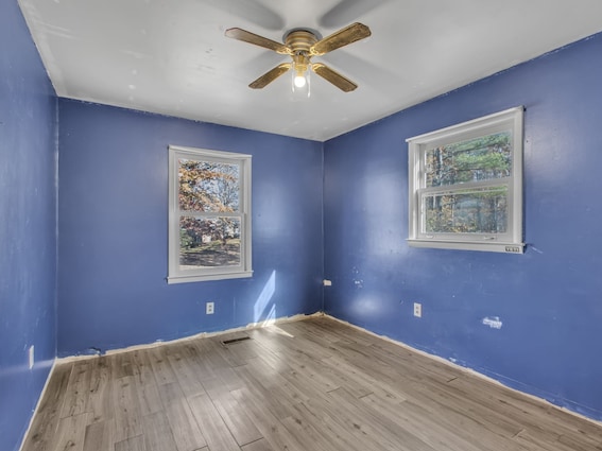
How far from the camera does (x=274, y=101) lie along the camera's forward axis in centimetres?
308

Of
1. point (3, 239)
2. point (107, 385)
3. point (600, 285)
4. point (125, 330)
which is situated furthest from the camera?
point (125, 330)

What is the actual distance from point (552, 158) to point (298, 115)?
234cm

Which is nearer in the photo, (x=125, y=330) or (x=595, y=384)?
(x=595, y=384)

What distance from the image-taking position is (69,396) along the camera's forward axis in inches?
94.9

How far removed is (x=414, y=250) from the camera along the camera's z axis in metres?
3.15

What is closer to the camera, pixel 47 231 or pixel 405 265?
pixel 47 231

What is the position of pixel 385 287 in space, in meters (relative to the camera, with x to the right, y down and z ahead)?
(0.95, 0.68, 3.48)

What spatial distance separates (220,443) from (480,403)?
174cm

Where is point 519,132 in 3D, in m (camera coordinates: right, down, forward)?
(1.62, -0.69, 2.28)

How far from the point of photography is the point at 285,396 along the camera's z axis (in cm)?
233

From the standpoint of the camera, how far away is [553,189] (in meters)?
2.13

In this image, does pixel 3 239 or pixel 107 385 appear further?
pixel 107 385

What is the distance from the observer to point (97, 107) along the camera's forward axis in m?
3.16

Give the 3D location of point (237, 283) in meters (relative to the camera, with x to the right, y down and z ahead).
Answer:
(-0.76, 0.70, 3.84)

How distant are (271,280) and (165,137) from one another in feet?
6.76

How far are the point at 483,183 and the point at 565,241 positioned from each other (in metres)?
0.74

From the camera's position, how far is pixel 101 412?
220 cm

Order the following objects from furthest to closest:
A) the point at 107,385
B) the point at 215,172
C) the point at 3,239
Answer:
the point at 215,172
the point at 107,385
the point at 3,239

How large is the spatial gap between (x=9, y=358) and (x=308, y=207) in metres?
3.30

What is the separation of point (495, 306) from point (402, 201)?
1.31m

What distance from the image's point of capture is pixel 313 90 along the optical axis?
2.84 metres

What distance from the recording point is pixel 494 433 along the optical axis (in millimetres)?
1856
